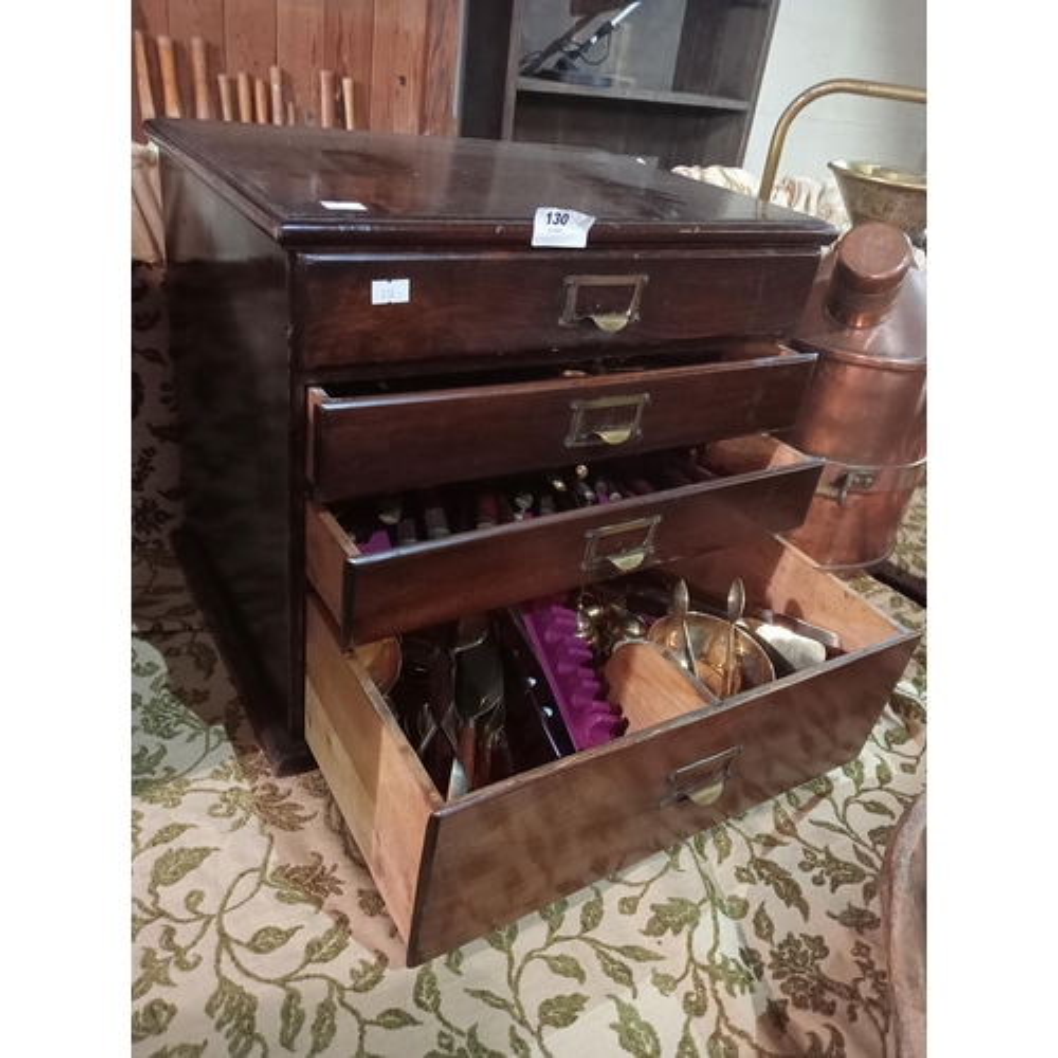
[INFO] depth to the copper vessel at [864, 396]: 124.2 cm.
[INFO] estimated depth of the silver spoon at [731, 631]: 105.0 cm.
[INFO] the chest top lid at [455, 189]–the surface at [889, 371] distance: 52.5 cm.
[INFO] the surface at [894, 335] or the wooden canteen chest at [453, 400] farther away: The surface at [894, 335].
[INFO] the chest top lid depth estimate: 90.3 cm.
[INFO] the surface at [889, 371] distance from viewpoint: 122.2 cm.
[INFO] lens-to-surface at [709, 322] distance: 97.2 cm.
